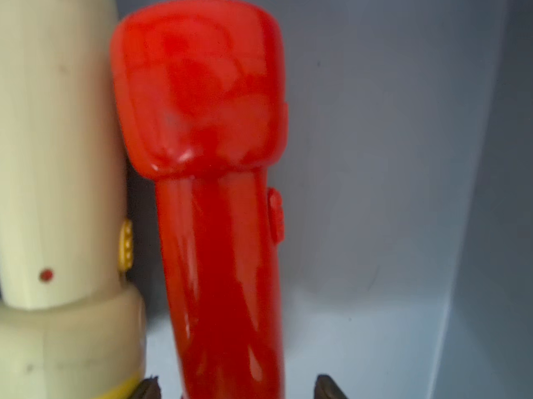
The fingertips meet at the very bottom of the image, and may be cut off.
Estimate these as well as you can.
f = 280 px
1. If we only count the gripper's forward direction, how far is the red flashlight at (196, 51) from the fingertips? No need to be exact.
Around 1 centimeter to go.
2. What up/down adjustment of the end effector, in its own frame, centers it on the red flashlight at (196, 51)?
Move 0.094 m up.
